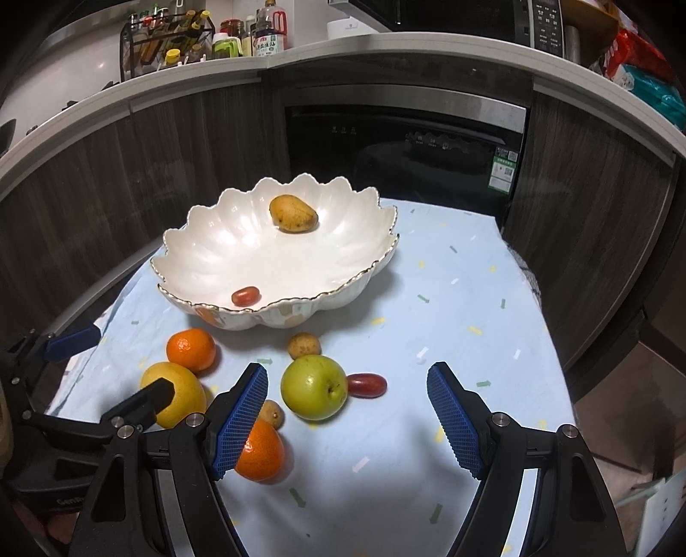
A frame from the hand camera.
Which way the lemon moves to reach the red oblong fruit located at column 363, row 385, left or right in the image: right.
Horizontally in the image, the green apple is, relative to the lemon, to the right.
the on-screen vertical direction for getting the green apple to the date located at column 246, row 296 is up
